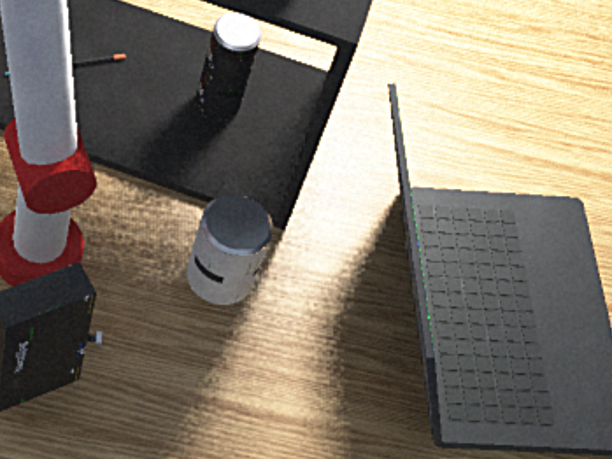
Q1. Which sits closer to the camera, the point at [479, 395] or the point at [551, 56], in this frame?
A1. The point at [479, 395].

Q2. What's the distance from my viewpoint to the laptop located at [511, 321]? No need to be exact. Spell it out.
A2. Five feet.

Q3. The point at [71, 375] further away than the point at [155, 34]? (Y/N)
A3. N.

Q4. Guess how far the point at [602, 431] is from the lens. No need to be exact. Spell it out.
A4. Five feet.

